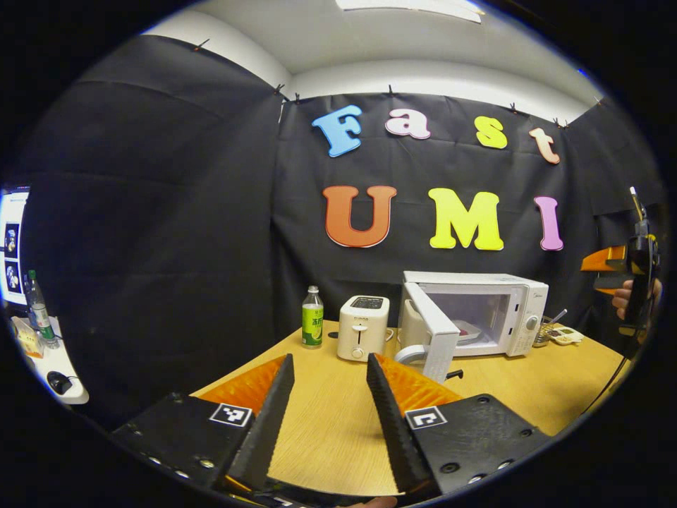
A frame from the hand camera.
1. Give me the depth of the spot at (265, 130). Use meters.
0.831 m.
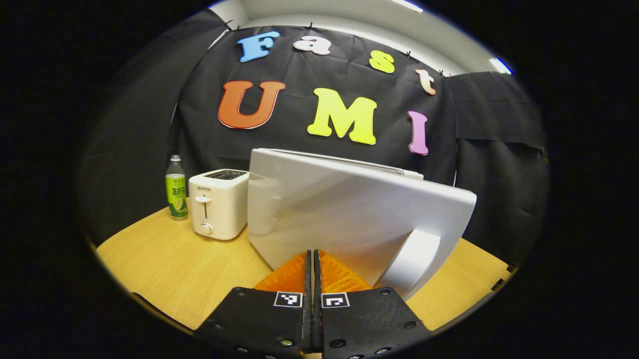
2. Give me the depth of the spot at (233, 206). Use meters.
0.301 m.
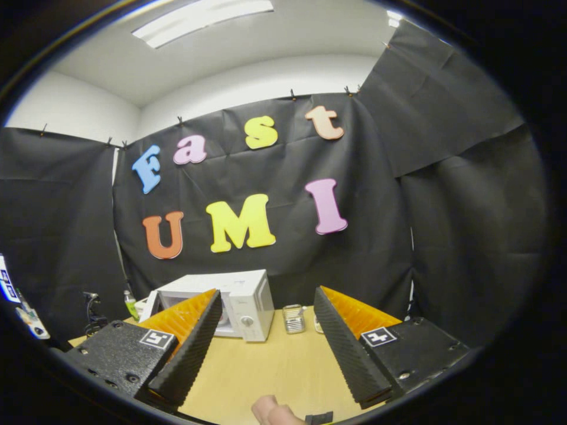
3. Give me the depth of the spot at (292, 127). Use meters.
1.040 m.
